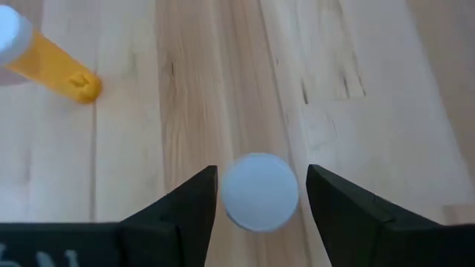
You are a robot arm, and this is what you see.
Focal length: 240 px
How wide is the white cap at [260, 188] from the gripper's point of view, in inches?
Something like 1.0 in.

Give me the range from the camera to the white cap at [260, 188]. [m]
Roughly 0.081 m.

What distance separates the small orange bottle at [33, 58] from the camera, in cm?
11.5 cm, roughly.

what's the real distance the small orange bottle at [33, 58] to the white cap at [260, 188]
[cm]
Just about 12.5 cm.

